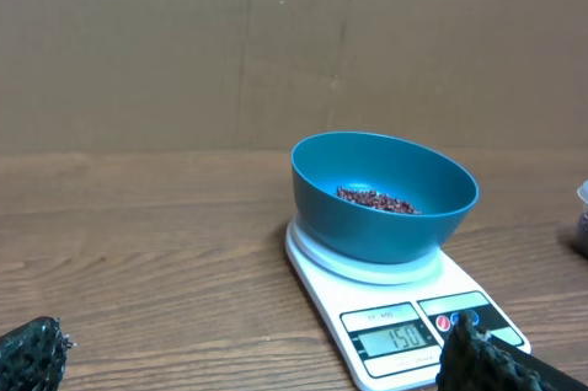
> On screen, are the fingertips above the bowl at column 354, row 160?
no
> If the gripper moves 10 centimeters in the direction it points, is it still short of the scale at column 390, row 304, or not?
yes
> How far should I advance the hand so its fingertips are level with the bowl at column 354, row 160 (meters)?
0.346
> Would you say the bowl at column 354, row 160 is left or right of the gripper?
right
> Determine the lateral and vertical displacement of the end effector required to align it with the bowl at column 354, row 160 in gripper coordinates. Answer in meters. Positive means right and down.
0.105, 0.084
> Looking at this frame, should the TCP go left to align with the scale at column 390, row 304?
no
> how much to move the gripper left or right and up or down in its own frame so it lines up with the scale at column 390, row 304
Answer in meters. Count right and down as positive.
0.108, 0.150
